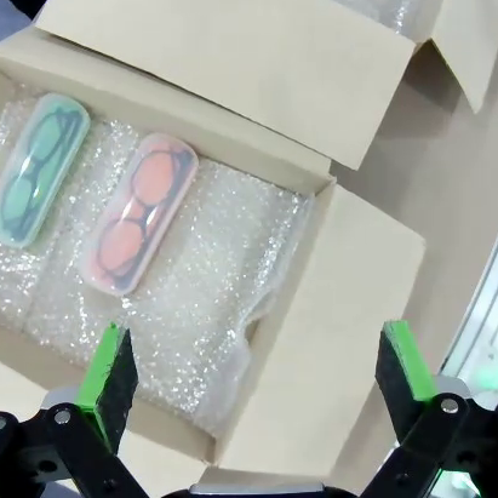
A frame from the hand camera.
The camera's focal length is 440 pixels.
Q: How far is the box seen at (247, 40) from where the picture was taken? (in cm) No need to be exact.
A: roughly 36 cm
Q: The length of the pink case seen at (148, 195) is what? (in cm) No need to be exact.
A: roughly 17 cm
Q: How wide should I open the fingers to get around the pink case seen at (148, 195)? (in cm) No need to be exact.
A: roughly 6 cm
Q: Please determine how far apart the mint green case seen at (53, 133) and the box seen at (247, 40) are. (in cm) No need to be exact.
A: roughly 22 cm
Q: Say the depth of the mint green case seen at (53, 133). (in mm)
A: roughly 429 mm
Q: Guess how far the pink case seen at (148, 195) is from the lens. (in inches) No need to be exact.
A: roughly 17 in
